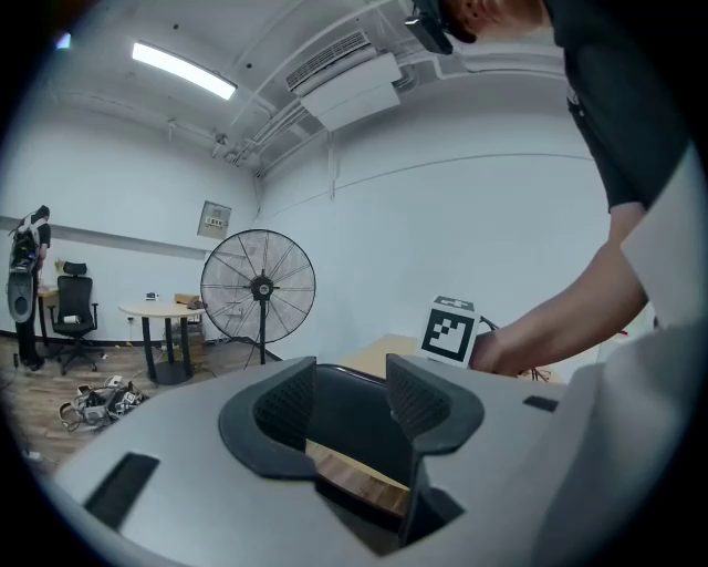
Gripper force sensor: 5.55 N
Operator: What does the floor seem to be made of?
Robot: It seems to be made of wood or wood-look planks.
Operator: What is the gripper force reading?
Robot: 5.55 N
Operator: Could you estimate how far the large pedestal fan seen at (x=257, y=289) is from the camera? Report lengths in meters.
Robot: Its depth is about 1.07 m.
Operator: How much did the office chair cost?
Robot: I can't tell the chair's price from a photo.
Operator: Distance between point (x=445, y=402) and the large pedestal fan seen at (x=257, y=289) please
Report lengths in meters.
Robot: Estimated: 1.23 m.
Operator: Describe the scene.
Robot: This is a wide fisheye view of a room with pale walls, a wood-look floor and pipes along the ceiling. A person in a dark top reaches in from the right beside a cube with a black-and-white marker, while a fan, a round table and an office chair stand further back. Another person stands at the far left, and the dark jaws of a gripper are in the foreground.
